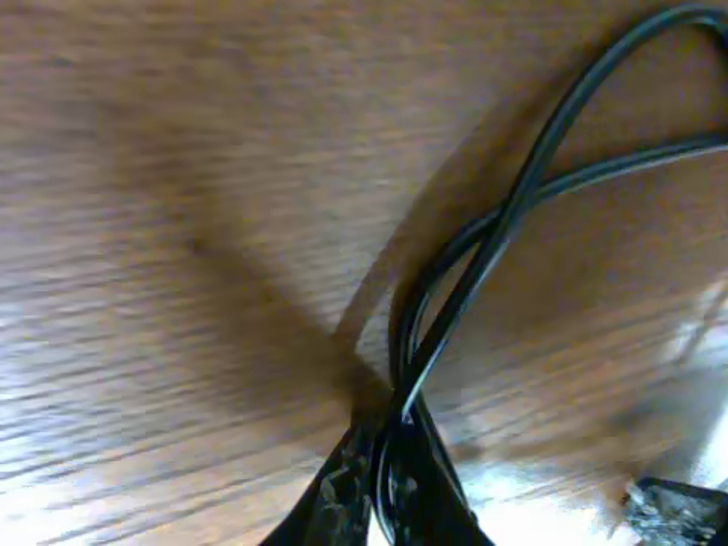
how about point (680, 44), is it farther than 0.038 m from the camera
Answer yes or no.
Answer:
yes
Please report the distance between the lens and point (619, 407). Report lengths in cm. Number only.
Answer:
12.1
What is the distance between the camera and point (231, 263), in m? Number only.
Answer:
0.073
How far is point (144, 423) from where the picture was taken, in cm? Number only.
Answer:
8.0
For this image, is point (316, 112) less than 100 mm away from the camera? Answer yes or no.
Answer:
yes
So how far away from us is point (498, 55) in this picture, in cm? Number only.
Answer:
7.3
